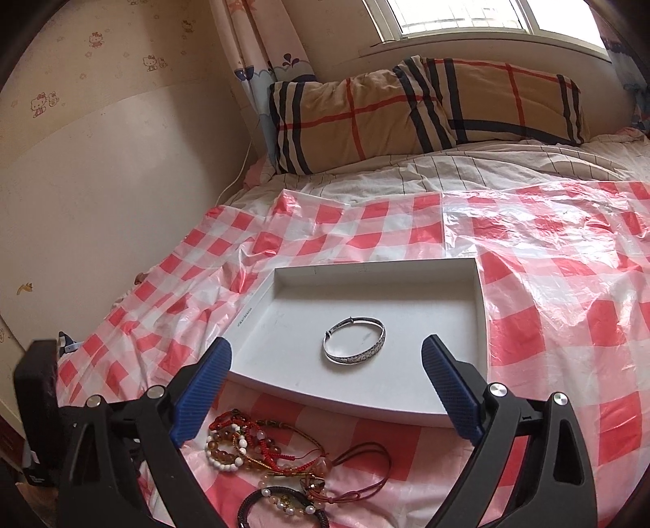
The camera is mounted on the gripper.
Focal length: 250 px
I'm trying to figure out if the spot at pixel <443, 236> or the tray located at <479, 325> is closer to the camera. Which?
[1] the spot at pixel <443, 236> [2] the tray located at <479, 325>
2
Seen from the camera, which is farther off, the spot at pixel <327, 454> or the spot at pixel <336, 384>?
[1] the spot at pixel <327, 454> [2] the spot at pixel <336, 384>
2
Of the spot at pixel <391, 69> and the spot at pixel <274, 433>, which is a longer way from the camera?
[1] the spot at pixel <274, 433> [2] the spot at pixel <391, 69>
2
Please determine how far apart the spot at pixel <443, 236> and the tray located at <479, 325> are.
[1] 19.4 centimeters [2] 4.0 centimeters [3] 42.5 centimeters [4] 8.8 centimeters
1
